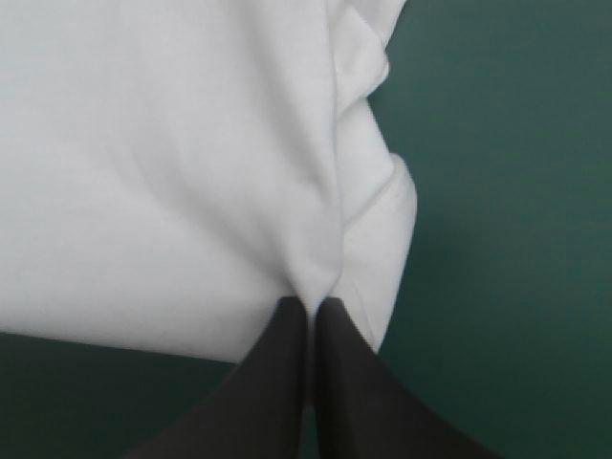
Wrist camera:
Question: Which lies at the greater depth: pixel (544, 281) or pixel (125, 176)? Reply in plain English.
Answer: It's pixel (544, 281).

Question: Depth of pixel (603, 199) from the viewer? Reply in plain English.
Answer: Around 17.3 cm.

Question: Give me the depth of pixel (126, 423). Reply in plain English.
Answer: Maybe 20.1 cm.

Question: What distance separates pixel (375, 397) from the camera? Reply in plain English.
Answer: Maybe 7.6 cm.

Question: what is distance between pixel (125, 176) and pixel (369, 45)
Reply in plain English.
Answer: My estimate is 8.7 cm.

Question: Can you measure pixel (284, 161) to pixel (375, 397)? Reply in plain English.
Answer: Best guess: 7.8 cm.

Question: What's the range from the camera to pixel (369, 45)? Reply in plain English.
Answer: It's about 15.2 cm away.

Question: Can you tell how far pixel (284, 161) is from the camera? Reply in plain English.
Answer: I'd estimate 13.8 cm.

